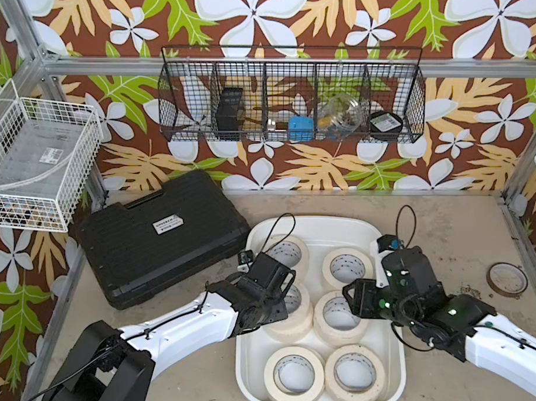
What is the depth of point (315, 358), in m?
0.845
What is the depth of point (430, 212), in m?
1.200
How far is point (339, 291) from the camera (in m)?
0.942
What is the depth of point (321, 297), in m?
0.929
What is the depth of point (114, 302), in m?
0.952
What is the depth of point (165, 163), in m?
1.195
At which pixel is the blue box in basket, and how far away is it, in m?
(301, 127), 0.969 m
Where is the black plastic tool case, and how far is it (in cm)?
(146, 243), 104.1 cm
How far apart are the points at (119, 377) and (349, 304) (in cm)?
43.0
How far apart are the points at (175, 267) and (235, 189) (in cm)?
37.3
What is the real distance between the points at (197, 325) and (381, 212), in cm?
76.4
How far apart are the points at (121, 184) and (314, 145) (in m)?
0.582
